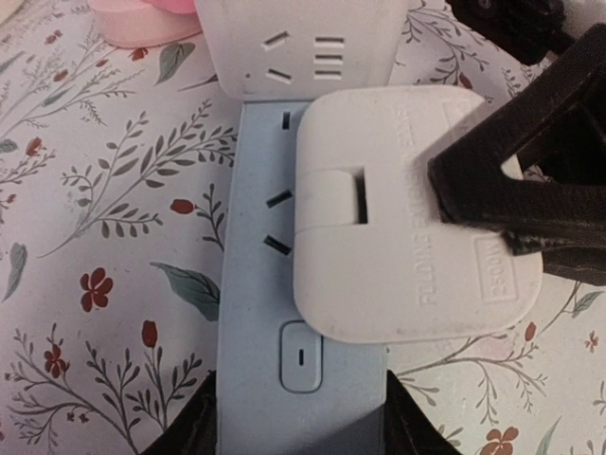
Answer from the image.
Which object, the spot at pixel (x=416, y=194) or the spot at pixel (x=129, y=51), has more distance to the camera?
(A) the spot at pixel (x=416, y=194)
(B) the spot at pixel (x=129, y=51)
B
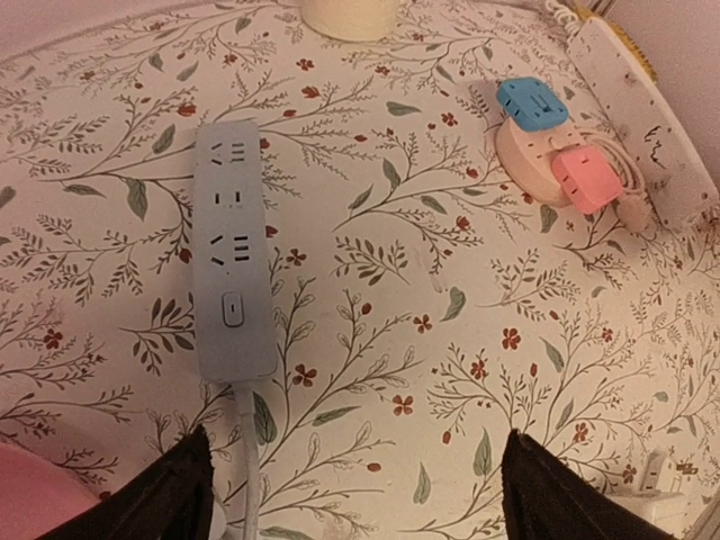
Which object, the spot at pixel (x=522, y=149) or the spot at pixel (x=245, y=276), has more distance to the camera?
(A) the spot at pixel (x=245, y=276)
(B) the spot at pixel (x=522, y=149)
B
